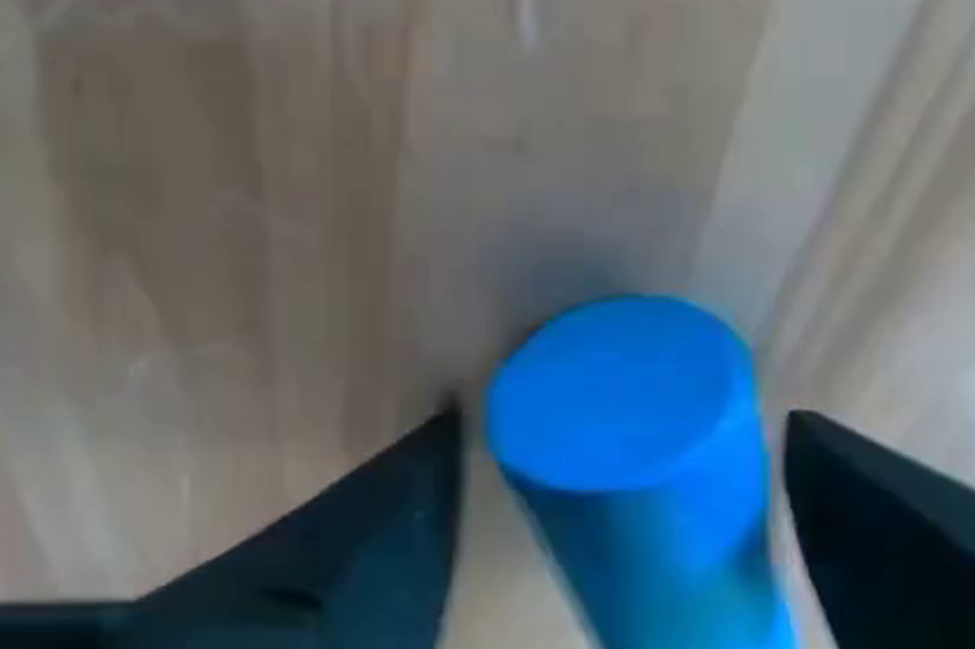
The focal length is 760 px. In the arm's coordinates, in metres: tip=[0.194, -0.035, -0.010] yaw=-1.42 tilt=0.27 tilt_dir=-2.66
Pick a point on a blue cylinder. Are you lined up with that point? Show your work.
Blue cylinder: pixel (652, 486)
Spot straight below the gripper: (631, 443)
Offset right in the picture ~ -0.003 m
Offset up in the picture ~ 0.020 m (measured parallel to the ground, though from here the point appears below the landing spot)
Picture right, in the arm's axes = (cos(yaw), sin(yaw)) = (cos(-1.42), sin(-1.42)) = (0.150, -0.989)
Picture up, in the arm's axes = (-sin(yaw), cos(yaw)) = (0.989, 0.150)
Move = offset right * picture right + offset up * picture up = -0.003 * (0.150, -0.989) + 0.020 * (0.989, 0.150) = (0.019, 0.006) m
Target = tip + move = (0.194, -0.035) + (0.019, 0.006) = (0.213, -0.029) m
Distance to move = sqrt(0.019**2 + 0.006**2) = 0.01992 m
Lined up (within 0.02 m)? 0.01992 < 0.02, so yes
